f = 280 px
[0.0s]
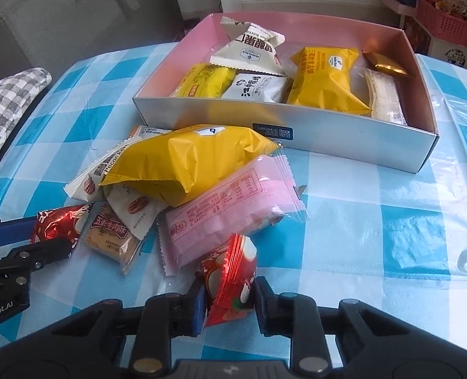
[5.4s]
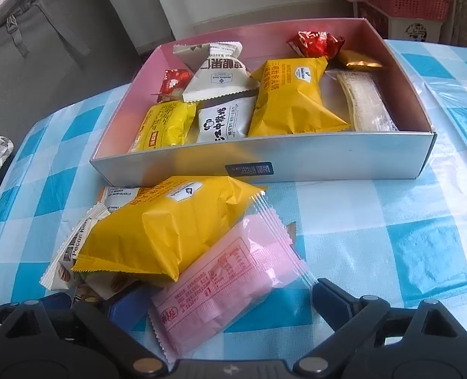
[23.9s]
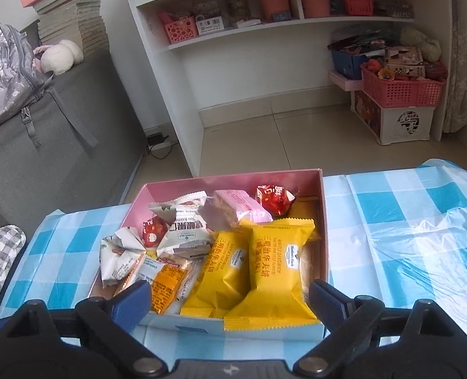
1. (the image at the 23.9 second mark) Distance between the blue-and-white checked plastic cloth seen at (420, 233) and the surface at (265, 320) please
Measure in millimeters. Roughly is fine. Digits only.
222
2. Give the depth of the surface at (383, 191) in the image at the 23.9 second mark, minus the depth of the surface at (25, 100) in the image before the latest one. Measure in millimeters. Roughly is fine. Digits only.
-88
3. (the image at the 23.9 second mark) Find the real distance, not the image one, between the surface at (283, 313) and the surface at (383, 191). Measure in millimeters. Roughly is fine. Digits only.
240
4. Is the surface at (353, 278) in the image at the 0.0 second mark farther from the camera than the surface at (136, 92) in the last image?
No
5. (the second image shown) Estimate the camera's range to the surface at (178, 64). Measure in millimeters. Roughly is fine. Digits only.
332
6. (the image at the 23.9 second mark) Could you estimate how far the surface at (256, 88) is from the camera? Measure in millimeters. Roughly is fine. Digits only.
1209
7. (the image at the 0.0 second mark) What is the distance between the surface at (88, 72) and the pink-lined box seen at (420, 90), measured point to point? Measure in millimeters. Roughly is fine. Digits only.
441
